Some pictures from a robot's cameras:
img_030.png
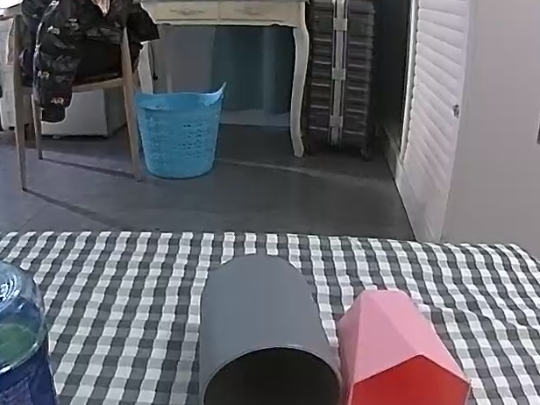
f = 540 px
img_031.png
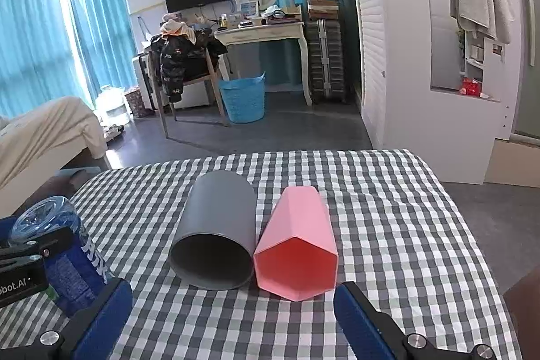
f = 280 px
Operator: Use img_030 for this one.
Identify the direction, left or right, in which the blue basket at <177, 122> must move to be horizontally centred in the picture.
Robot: Right
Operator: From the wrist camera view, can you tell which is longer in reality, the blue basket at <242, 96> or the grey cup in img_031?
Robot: The blue basket
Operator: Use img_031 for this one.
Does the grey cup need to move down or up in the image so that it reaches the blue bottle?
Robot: Down
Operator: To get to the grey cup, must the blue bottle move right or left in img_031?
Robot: Right
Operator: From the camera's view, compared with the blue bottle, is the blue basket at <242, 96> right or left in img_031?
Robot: Right
